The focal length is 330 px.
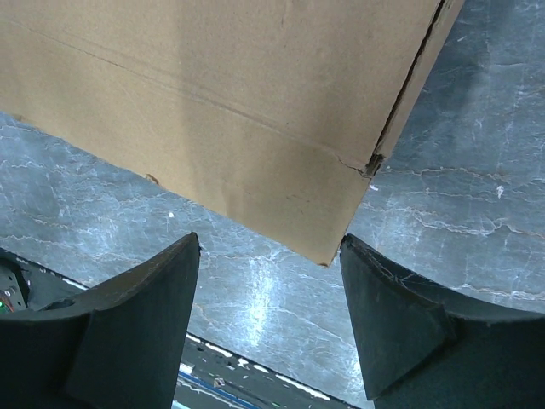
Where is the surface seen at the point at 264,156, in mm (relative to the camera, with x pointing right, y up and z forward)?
(-3, 19, 129)

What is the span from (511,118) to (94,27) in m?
0.18

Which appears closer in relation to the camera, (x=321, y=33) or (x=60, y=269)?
(x=321, y=33)

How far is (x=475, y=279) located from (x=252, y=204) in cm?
13.5

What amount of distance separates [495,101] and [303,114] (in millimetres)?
95

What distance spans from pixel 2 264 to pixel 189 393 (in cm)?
25.5

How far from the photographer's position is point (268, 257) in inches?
9.14

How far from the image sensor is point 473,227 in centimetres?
17.2

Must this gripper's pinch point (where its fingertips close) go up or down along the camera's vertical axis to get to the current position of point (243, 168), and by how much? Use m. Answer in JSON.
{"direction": "up", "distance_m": 0.032}

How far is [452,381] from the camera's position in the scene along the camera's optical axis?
63 mm

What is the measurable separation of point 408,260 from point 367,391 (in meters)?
0.10

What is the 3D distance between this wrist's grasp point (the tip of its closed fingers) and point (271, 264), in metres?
0.09

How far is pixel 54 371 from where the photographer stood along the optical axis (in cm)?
5.6

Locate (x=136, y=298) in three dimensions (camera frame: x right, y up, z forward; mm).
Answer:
(-33, -23, 82)

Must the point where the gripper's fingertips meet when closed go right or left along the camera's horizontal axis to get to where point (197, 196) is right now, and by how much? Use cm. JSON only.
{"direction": "left", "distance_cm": 3.4}

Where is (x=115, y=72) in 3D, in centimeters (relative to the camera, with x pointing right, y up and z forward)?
(-6.7, 5.7, 14.0)

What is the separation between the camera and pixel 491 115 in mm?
149

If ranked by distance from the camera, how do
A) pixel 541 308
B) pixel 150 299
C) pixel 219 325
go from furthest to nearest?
pixel 219 325 → pixel 541 308 → pixel 150 299

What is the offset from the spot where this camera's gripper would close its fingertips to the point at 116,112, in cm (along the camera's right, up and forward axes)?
(-7.1, 6.0, 0.4)

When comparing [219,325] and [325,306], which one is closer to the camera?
[325,306]

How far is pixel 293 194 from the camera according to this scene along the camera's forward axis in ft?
0.43

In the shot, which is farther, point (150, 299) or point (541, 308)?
point (541, 308)

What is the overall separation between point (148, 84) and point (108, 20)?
27mm

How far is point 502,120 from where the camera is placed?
0.485 ft

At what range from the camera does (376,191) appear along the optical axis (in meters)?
0.18

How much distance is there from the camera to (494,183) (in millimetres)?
160

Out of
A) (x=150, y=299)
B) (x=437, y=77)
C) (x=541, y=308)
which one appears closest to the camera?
(x=150, y=299)
